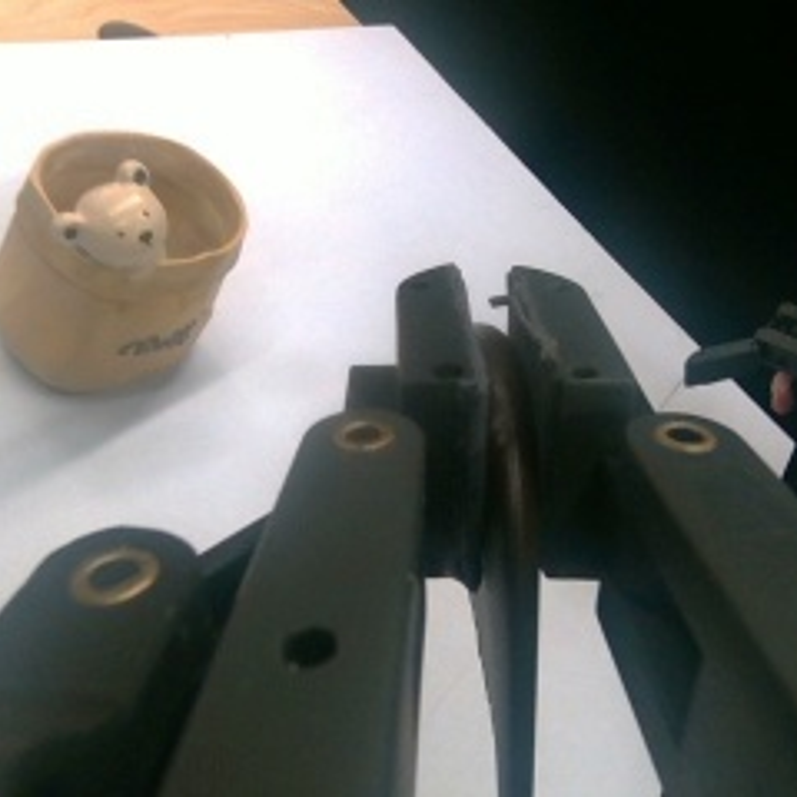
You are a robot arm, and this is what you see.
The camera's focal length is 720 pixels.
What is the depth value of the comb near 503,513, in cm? About 9 centimetres.
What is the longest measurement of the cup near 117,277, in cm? 11 centimetres or so.
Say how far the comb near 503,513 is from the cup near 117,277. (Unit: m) Around 0.20 metres, point to point.
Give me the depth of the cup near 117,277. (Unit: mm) The camera is 242 millimetres from the cup near 117,277.
